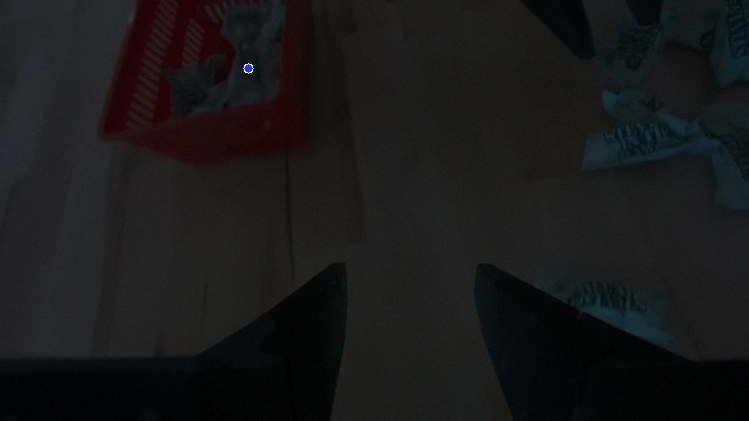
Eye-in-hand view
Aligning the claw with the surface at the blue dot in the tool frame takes 96 mm left and 61 mm up.
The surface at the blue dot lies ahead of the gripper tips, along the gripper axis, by 171 mm.
